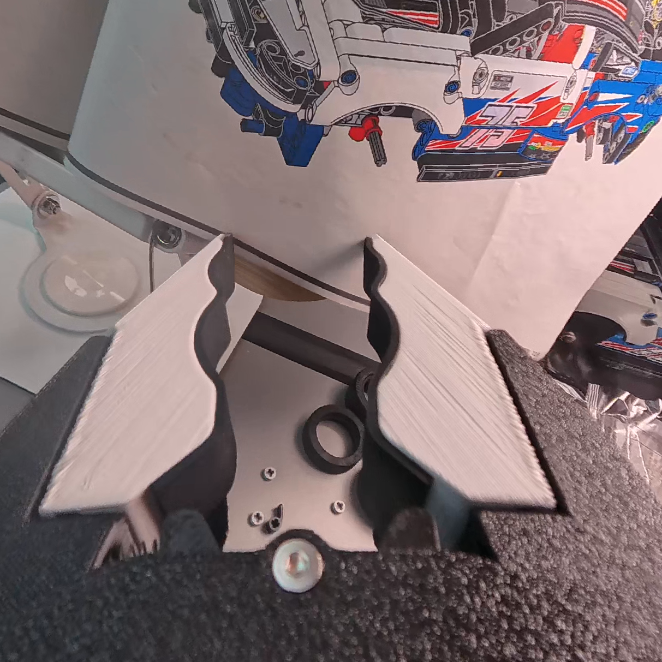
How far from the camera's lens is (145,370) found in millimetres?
83

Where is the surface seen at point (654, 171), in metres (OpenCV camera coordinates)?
(0.112, -0.056, 0.155)

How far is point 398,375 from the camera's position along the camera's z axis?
0.281 ft

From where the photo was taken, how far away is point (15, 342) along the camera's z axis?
0.881 ft

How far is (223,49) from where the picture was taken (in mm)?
118

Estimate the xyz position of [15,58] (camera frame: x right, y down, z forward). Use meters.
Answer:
(-0.109, -0.094, 0.134)

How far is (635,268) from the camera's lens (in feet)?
1.02

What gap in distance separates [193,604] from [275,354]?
0.29 meters

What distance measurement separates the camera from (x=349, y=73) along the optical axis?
121mm

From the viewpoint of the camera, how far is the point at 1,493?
0.06 m

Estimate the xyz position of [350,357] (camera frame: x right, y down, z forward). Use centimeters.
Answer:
(1.4, 1.9, 36.0)

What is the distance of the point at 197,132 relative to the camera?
128mm

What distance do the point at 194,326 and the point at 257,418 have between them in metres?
0.22

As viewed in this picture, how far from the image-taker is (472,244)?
0.504 feet

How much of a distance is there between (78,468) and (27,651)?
0.02 metres

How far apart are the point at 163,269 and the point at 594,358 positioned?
0.35 m
